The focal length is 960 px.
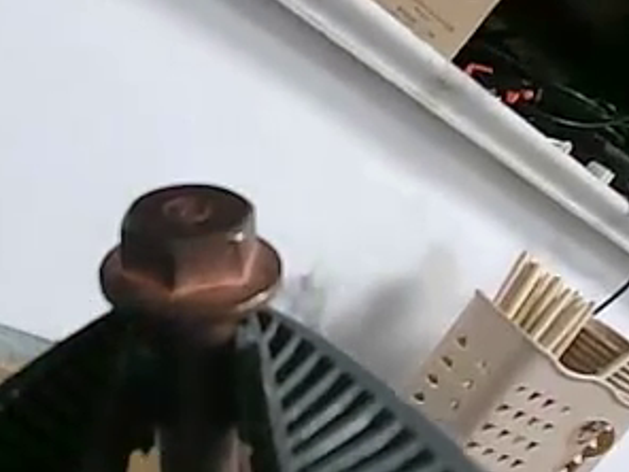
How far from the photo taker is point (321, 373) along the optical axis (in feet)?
0.35

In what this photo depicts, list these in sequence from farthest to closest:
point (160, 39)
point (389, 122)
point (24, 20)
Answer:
1. point (389, 122)
2. point (160, 39)
3. point (24, 20)

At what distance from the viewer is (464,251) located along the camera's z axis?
27.73 inches

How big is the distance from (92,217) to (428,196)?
0.789 feet

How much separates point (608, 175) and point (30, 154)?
18.89 inches

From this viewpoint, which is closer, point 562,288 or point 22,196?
point 22,196

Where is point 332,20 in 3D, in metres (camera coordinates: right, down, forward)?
(0.010, -0.122, 0.537)

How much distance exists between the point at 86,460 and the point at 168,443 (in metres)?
0.02

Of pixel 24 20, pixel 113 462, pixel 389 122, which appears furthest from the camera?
pixel 389 122

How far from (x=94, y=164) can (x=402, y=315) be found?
28.0cm

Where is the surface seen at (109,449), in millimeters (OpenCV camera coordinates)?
(-22, 23, 101)

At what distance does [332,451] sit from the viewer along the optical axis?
0.324ft

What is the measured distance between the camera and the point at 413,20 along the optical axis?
0.59 metres

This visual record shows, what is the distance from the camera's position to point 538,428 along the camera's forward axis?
64.7 centimetres

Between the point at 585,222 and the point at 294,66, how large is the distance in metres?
0.31

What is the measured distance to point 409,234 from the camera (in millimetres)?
668

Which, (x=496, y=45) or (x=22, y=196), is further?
(x=496, y=45)

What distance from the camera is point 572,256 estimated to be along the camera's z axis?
773 mm

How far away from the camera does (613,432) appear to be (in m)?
0.69

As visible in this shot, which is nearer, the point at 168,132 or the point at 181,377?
the point at 181,377

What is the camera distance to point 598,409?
26.18 inches

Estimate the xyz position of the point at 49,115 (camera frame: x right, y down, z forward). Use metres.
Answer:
(-0.138, -0.062, 0.487)

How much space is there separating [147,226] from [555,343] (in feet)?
1.96
